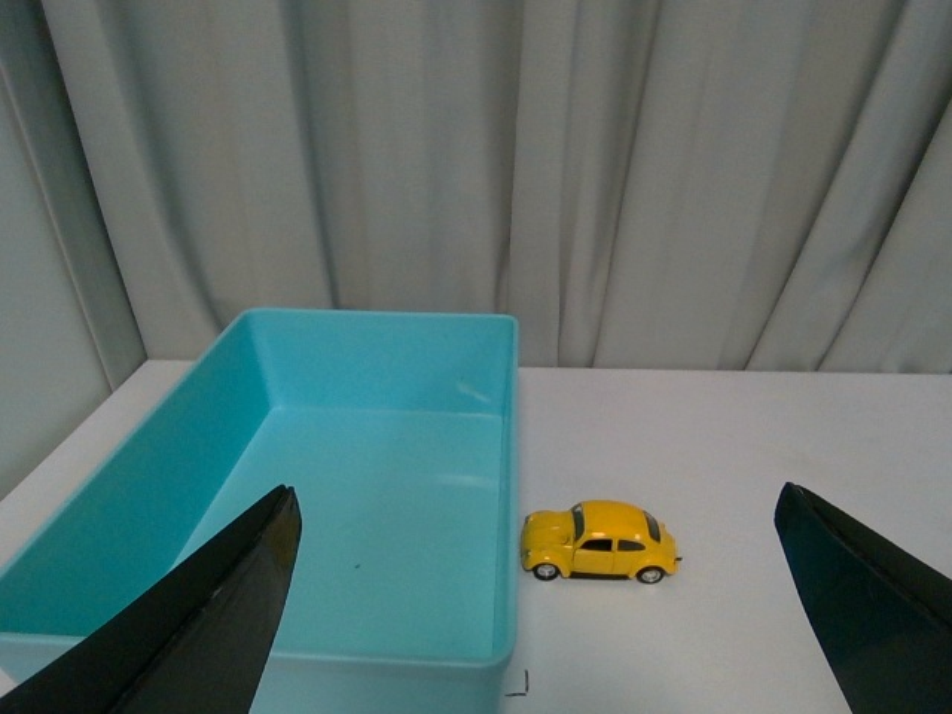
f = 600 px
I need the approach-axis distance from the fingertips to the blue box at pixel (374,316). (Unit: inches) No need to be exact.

approximately 15 inches

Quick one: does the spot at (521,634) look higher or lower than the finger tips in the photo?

lower

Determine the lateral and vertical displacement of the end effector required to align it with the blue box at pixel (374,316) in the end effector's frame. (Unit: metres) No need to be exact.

0.10 metres left and 0.15 metres down

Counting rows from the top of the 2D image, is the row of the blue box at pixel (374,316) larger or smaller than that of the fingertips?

smaller

